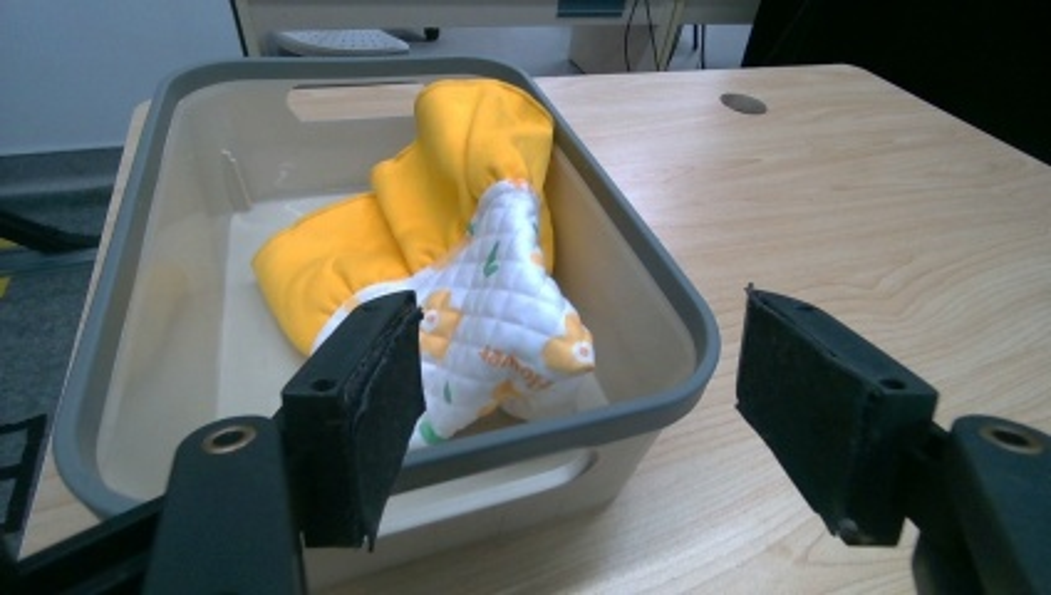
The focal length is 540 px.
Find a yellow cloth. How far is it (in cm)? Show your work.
Pixel: (360, 244)
Opposite edges: (267, 295), (534, 101)
Apparent size = √((534 − 267)² + (295 − 101)²) = 330 px
True size ≈ 16.3 cm
Distance from the camera = focal length × true size / apparent size = 540 × 16.3 / 330 = 26.7 cm
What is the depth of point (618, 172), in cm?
42.6
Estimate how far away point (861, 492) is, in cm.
7.1
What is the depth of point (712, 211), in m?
0.400
